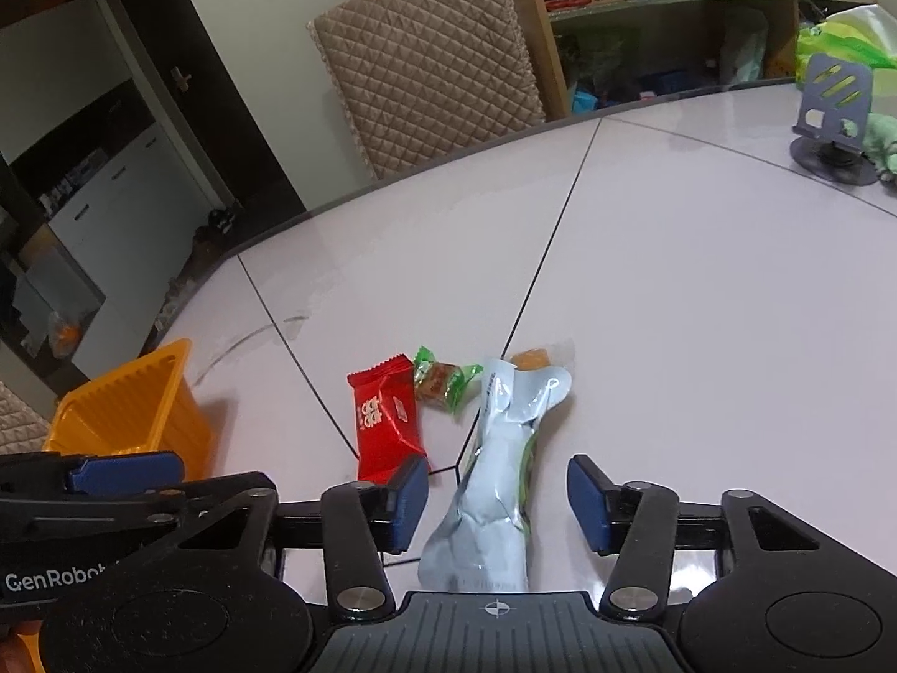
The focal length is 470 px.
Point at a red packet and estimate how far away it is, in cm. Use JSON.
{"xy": [389, 438], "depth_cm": 22.4}
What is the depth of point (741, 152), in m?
0.34
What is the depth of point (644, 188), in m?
0.34
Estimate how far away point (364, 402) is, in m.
0.24
